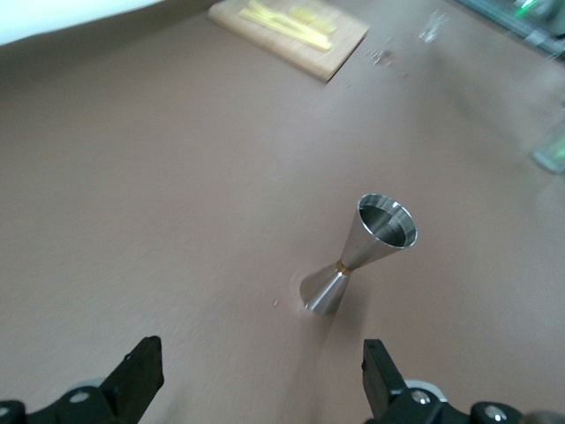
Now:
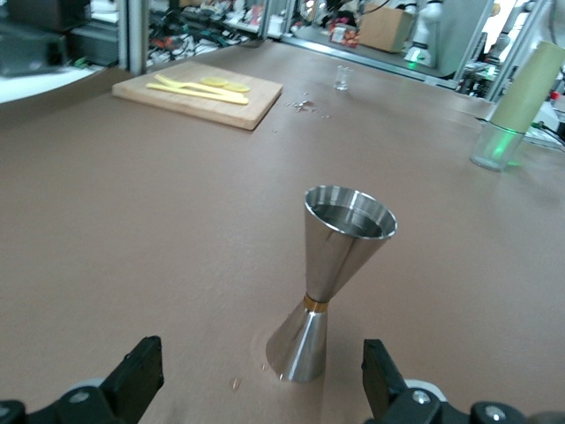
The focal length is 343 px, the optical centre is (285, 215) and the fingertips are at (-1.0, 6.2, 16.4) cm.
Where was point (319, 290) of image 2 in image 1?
[350, 262]
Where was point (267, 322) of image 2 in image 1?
[304, 266]
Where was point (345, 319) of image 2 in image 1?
[363, 280]
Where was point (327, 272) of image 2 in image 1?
[358, 254]
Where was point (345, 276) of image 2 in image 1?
[370, 260]
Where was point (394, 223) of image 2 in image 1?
[415, 237]
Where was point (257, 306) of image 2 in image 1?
[300, 252]
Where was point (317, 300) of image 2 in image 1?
[346, 267]
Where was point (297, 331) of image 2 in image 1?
[325, 281]
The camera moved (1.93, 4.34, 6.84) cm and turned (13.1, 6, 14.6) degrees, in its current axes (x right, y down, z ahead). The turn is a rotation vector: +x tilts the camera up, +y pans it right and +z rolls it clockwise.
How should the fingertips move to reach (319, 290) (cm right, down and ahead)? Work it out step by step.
Same point in image 1: (350, 262)
Lens distortion: small
Corrected for the turn = (350, 262) rotated by (-13.1, -6, -14.6) degrees = (336, 329)
Shift in y = 329 − 290 = 39 px
Pixels from centre = 329 − 215 = 114 px
Depth = (focal length × move down − pixels from centre × move ahead) / shift = (343 × 4.34 − 114 × 6.84) / 39 = (1488.62 − 779.76) / 39 = 708.86 / 39 = 18.2 cm
Right of the camera = (x − centre x) × depth / focal length = (319 − 285) × 18.2 / 343 = 1.8 cm
Down from the camera = (y − centre y) × depth / focal length = (290 − 215) × 18.2 / 343 = 4.0 cm
Offset = (right, down, depth) − fingertips = (1.8, 4.0, 18.2) − (-1.0, 6.2, 16.4) = (2.8, -2.2, 1.8) cm
Would the fingertips close on that exact spot? no
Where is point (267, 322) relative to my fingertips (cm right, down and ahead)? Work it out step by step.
Same point in image 1: (304, 266)
Lens distortion: small
Corrected for the turn = (304, 266) rotated by (-13.1, -6, -14.6) degrees = (292, 347)
Shift in x = 292 − 267 = 25 px
Pixels from centre = 292 − 285 = 7 px
Depth = (focal length × move right − pixels from centre × move ahead) / shift = (343 × 1.93 − 7 × 6.84) / 25 = (661.99 − 47.88) / 25 = 614.11 / 25 = 24.6 cm
Right of the camera = (x − centre x) × depth / focal length = (267 − 285) × 24.6 / 343 = -1.3 cm
Down from the camera = (y − centre y) × depth / focal length = (322 − 215) × 24.6 / 343 = 7.7 cm
Offset = (right, down, depth) − fingertips = (-1.3, 7.7, 24.6) − (-1.0, 6.2, 16.4) = (-0.3, 1.5, 8.2) cm
Would the fingertips close on that exact spot? no
